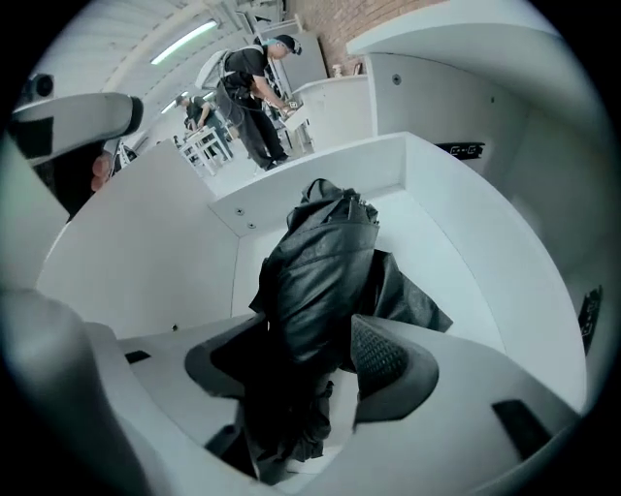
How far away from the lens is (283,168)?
0.178 metres

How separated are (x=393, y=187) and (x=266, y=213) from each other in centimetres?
21.2

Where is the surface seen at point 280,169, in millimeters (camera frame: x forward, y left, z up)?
(178, 39, 100)

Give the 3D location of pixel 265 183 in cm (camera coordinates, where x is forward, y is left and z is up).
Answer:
(18.6, 6.1, 8.4)

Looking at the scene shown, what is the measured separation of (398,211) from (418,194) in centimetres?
4.6

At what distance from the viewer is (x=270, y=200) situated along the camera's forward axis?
208mm

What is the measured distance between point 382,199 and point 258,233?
0.211 metres

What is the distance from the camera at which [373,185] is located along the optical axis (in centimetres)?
21.5

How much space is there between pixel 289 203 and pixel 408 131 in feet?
0.736

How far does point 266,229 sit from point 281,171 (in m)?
0.101

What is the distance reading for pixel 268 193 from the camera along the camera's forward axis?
0.652 feet

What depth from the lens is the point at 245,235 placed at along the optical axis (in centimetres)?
25.3

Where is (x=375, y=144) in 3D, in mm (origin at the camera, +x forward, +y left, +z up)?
(165, -88, 135)

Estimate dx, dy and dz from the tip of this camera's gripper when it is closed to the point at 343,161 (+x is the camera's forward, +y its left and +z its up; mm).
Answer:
(73, -51, 166)

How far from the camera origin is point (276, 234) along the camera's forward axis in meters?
0.227

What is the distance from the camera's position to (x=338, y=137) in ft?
2.105

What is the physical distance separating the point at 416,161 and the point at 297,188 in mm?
173

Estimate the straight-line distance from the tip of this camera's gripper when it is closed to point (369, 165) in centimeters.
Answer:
20.8

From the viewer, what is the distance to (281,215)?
23.2 cm

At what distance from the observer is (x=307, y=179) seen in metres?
0.191
